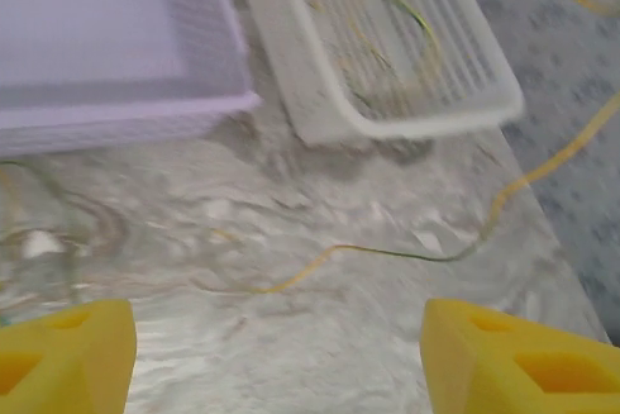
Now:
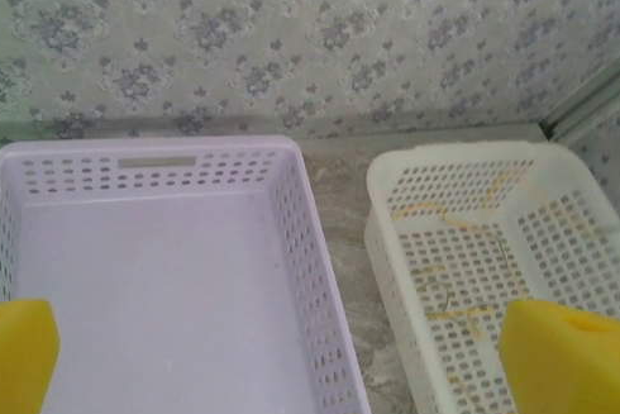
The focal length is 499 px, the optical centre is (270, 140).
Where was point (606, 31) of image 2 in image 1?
out of view
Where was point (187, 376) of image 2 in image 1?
out of view
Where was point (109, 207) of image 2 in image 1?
out of view
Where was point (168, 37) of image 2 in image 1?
out of view
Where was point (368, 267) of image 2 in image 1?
out of view
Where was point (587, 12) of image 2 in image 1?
out of view
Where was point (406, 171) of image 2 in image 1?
out of view
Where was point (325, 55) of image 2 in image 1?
out of view
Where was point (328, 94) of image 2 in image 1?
out of view
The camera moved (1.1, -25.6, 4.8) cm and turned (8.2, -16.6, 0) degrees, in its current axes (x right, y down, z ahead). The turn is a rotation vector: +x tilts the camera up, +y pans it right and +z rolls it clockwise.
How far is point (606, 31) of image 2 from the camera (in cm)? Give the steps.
Same point in image 1: out of view, so can't triangulate
Estimated depth ≈ 55.8 cm
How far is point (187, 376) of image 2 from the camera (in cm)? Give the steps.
Same point in image 1: out of view, so can't triangulate
Estimated depth ≈ 40.5 cm
